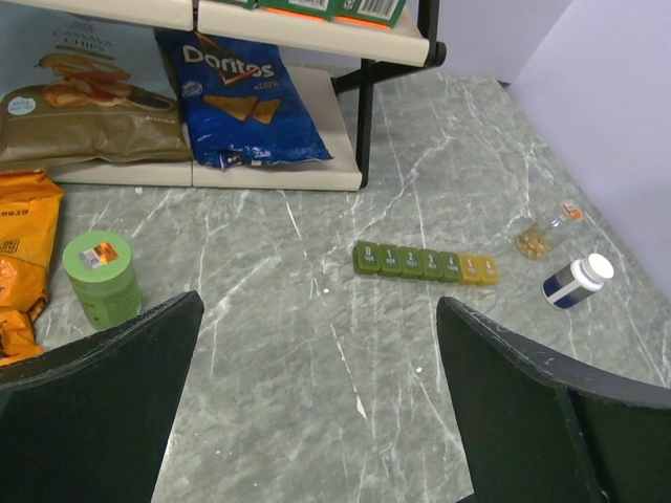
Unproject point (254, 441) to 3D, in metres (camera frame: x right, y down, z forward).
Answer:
(-0.075, 0.177, 0.384)

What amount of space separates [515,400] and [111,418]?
3.46 inches

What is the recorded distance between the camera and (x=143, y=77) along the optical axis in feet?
1.693

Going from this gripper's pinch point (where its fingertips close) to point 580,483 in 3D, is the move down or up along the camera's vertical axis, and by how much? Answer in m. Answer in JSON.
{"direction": "down", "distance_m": 0.020}

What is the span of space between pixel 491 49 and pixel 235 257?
2.399ft

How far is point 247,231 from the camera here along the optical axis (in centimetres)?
51.0

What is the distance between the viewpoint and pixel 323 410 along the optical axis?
1.375ft

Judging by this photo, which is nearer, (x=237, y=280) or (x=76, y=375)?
(x=76, y=375)

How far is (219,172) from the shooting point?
514mm

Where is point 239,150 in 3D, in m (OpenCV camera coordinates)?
(-0.113, -0.124, 0.491)

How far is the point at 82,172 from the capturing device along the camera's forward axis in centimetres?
46.1

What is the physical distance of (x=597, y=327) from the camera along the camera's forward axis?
599mm

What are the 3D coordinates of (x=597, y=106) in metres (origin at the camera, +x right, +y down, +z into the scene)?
(0.511, -0.287, 0.788)

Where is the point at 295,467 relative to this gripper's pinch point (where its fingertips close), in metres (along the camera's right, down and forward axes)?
(-0.031, 0.183, 0.233)

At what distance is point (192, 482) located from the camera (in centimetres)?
35.3

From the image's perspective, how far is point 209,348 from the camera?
1.375 ft

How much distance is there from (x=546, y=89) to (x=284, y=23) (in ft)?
2.396

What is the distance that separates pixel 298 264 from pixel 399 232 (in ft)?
0.543

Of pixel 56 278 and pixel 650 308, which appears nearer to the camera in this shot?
pixel 56 278

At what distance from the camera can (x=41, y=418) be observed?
2.73 inches

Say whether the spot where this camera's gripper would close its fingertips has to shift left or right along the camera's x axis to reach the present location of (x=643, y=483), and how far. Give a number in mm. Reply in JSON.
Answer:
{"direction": "right", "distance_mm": 47}

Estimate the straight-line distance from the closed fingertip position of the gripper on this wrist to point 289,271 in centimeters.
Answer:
35.0

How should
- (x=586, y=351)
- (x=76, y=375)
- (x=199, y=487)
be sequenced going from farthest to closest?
(x=586, y=351) → (x=199, y=487) → (x=76, y=375)

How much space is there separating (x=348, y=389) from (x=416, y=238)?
0.246 meters

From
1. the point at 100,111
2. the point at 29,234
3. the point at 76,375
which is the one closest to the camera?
the point at 76,375

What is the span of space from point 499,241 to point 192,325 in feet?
1.915

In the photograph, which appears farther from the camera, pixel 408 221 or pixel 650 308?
pixel 650 308
